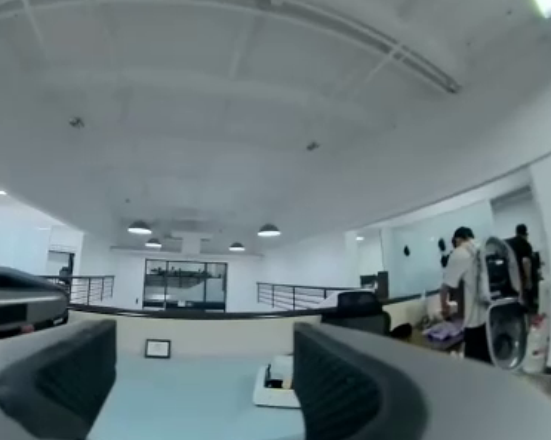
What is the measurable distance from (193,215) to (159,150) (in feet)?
10.46

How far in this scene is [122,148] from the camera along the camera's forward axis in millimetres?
3248

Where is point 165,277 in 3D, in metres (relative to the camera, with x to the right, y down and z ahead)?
(-3.861, 2.166, 7.270)

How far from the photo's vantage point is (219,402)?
0.76 metres

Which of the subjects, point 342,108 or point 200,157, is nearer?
point 342,108

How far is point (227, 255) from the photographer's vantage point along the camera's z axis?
8345 millimetres

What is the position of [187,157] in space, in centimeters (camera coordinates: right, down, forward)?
(-161.4, -119.1, 389.2)

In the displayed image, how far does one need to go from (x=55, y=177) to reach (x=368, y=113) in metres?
5.48

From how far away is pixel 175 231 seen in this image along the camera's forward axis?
6.76 m

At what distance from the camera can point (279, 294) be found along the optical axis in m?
7.34

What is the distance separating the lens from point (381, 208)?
3.96 metres

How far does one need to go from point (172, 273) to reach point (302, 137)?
6.45 meters

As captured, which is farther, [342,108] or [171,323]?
[342,108]

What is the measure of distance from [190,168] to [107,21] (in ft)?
10.27

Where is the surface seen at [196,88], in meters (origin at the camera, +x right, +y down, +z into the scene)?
(-0.917, -1.699, 2.464)

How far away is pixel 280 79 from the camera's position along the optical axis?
257.9 centimetres

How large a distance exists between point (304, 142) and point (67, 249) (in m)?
6.45

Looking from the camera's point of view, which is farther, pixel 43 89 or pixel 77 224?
pixel 77 224

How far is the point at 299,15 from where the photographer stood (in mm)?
1665

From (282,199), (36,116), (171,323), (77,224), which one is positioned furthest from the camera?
(282,199)

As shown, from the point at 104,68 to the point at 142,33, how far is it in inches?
28.10

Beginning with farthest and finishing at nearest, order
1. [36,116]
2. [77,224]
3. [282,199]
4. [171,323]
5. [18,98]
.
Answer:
[282,199], [77,224], [36,116], [18,98], [171,323]

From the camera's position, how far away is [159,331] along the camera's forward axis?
117.1 centimetres
